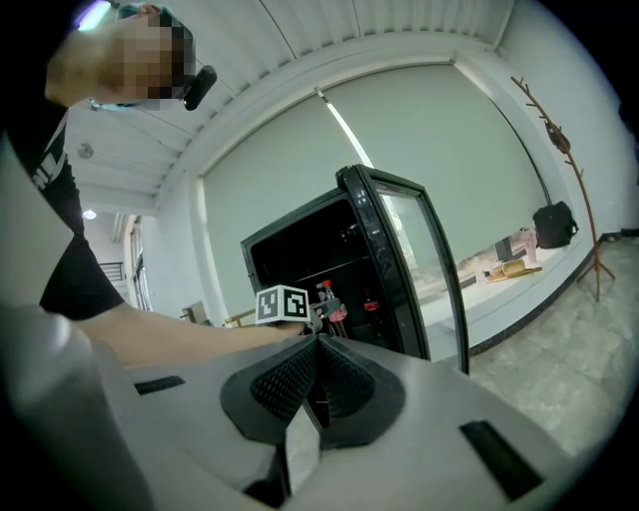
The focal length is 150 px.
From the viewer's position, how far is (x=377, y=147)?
0.941m

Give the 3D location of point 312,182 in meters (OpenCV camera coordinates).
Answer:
(-0.057, -0.596, 1.100)

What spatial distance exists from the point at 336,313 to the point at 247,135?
1972 mm

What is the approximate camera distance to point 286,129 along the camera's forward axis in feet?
3.852

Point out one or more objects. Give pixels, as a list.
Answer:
- soda bottle [337, 314]

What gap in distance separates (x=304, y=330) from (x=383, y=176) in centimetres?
36.9

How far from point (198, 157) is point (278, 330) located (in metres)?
2.245

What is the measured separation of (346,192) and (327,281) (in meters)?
0.264

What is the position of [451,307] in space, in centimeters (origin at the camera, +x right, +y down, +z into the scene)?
(46.8, 17.5, 41.8)

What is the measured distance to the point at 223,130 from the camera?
1184 mm

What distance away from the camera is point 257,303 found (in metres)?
0.281

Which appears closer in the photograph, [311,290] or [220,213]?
[311,290]

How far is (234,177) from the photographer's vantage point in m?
1.360

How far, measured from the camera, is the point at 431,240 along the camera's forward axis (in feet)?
1.448

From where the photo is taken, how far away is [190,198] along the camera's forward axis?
1.374 metres

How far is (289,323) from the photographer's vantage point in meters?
0.261

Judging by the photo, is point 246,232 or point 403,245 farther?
point 246,232

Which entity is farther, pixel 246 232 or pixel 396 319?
pixel 246 232
